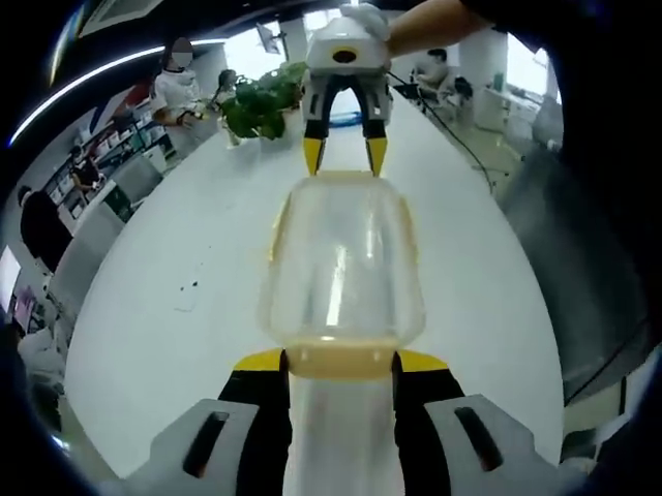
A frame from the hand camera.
<question>Need depth of the white table at (x=197, y=300) from the camera.</question>
<answer>30.2 cm</answer>
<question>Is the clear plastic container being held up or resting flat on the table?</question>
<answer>It is being held up by the grippers.</answer>
<question>Range to point (x=218, y=223)?</question>
<answer>42.6 cm</answer>
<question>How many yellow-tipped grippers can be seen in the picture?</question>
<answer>There are two yellow-tipped grippers.</answer>
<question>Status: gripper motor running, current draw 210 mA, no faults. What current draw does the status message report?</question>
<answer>210 mA</answer>
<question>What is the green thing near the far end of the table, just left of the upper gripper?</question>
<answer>A leafy plant</answer>
